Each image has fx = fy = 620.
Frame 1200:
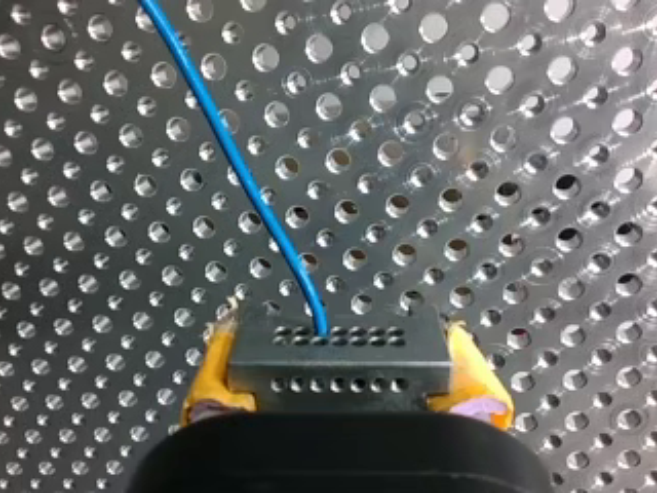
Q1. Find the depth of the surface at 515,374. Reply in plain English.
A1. 25.4 centimeters, roughly.

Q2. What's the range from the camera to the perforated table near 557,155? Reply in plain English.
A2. Approximately 21.9 centimeters.

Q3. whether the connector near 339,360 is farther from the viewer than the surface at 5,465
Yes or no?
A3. no

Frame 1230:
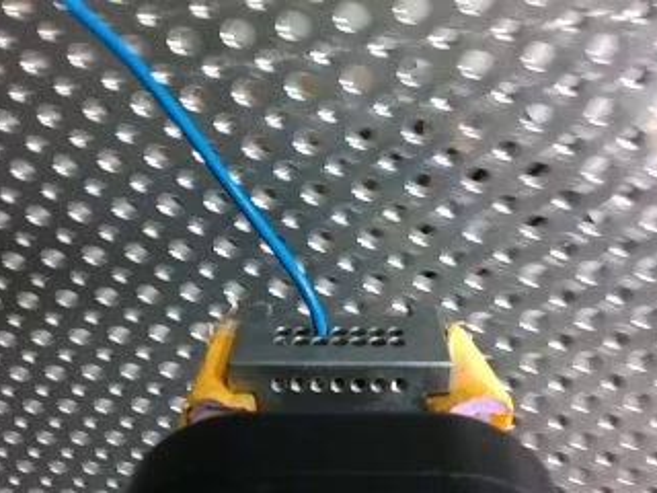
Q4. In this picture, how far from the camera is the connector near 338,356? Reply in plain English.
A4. That's 12.5 centimeters.

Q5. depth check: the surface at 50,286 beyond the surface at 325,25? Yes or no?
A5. yes

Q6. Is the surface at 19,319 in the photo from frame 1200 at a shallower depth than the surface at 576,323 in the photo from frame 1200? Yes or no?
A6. no

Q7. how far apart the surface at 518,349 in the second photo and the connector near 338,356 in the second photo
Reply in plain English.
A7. It comes to 14.8 centimeters.

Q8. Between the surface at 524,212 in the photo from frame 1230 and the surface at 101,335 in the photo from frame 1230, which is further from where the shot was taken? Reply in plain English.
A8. The farther one is the surface at 101,335 in the photo from frame 1230.

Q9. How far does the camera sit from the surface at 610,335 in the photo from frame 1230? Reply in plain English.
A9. The surface at 610,335 in the photo from frame 1230 sits about 24.3 centimeters away.

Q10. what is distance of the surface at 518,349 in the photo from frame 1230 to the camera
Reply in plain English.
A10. Estimated at 25.1 centimeters.

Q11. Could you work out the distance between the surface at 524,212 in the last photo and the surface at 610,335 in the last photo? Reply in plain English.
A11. Looks like 6.4 centimeters.

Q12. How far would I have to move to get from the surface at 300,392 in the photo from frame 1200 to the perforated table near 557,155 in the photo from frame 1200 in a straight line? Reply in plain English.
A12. The distance is about 14.2 centimeters.

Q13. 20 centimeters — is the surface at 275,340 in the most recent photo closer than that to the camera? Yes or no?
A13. yes

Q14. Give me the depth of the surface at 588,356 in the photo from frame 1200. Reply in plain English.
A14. It's roughly 24.5 centimeters from the lens.

